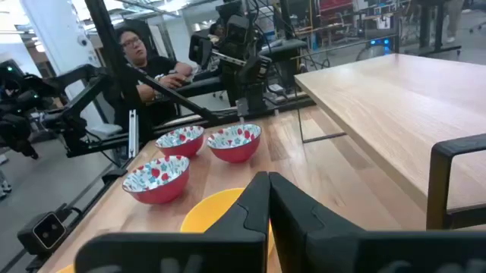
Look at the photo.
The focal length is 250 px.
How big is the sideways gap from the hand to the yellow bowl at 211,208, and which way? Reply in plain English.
With respect to the gripper tips, the lateral displacement of the yellow bowl at 211,208 is 5.5 centimetres left.

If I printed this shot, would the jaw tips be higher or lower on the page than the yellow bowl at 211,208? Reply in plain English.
The jaw tips are higher in the shot.

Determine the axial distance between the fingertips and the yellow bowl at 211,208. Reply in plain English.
The fingertips would come level with the yellow bowl at 211,208 after a forward move of 18.7 centimetres.

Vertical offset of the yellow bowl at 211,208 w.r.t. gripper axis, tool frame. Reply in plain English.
In the gripper's frame, the yellow bowl at 211,208 sits relative to its pointing line, up or down, at 15.4 centimetres down.

